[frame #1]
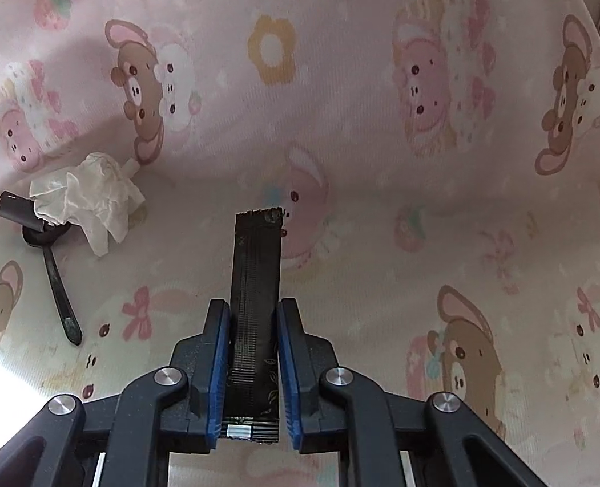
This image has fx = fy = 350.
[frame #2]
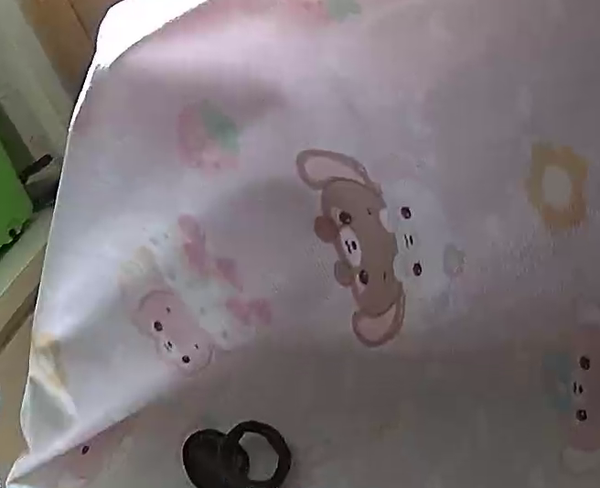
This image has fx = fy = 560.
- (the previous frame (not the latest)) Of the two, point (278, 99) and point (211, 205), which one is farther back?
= point (211, 205)
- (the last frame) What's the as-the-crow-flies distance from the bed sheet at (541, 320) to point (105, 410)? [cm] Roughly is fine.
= 22
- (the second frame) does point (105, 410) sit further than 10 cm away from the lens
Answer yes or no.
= yes
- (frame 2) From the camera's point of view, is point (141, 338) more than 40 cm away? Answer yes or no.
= no
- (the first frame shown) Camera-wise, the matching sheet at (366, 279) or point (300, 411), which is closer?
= point (300, 411)
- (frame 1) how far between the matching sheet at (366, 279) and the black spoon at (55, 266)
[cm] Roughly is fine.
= 18
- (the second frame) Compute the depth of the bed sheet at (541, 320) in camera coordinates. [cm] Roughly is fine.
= 23
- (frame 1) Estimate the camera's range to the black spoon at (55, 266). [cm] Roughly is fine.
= 17
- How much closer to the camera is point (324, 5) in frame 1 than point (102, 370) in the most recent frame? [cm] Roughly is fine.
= 13
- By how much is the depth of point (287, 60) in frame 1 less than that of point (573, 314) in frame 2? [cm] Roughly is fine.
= 7
